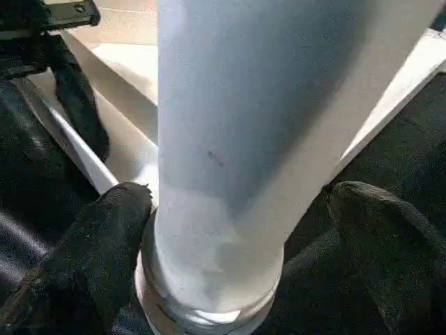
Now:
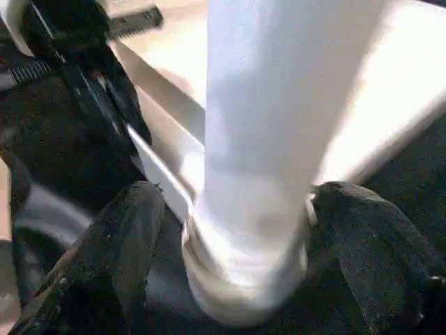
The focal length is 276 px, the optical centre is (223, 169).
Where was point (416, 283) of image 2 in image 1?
on the gripper
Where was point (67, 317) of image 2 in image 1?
on the gripper
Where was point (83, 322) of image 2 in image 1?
on the gripper
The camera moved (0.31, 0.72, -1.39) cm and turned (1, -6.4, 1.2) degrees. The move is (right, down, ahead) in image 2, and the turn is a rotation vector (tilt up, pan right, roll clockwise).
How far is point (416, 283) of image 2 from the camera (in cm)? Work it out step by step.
Match in image 1: it moves with the camera, so can't triangulate
Depth by eye ≈ 5.6 cm
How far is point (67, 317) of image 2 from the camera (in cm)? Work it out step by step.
Match in image 1: it moves with the camera, so can't triangulate
Depth by eye ≈ 5.4 cm
